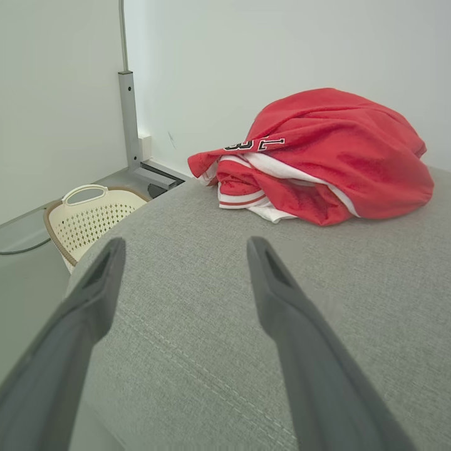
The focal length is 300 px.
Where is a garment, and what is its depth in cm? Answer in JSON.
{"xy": [320, 157], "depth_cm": 29.0}
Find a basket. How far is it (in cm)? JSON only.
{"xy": [94, 215], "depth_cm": 82.4}
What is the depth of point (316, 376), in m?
0.067
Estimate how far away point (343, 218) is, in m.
0.298
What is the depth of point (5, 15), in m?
0.606
